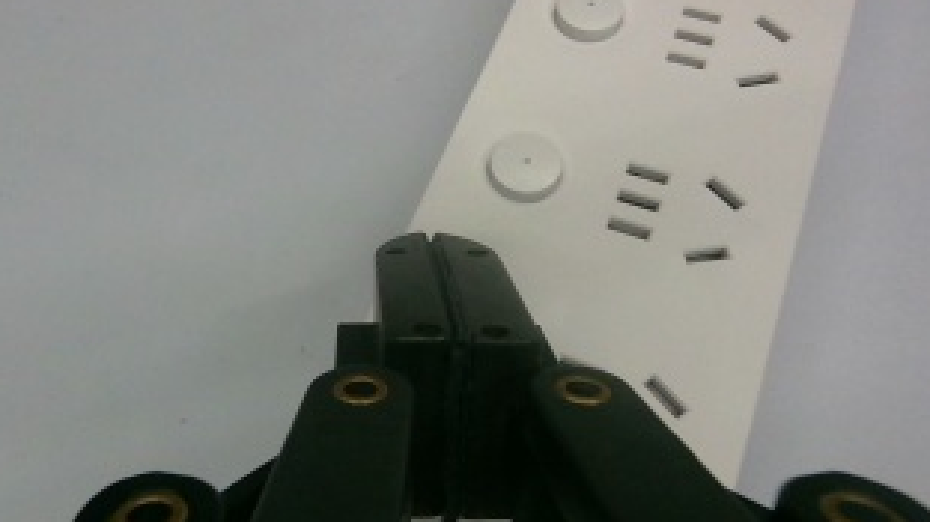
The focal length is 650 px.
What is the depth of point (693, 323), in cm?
11.2
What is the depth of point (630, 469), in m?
0.063
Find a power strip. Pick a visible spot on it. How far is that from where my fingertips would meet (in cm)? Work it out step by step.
Where the fingertips would meet: at (443, 356), depth ≈ 11.2 cm
Power strip: at (627, 165), depth ≈ 12.6 cm
Ahead = object depth - fingertip depth = 12.6 - 11.2 = 1.4 cm
Right of the fingertips ≈ 3.7 cm
Down from the fingertips ≈ -3.6 cm
Straight-line distance = √(ahead² + right² + down²) = √(1.4² + 3.7² + (-3.6)²) = 5.3 cm
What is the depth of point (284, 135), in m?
0.176
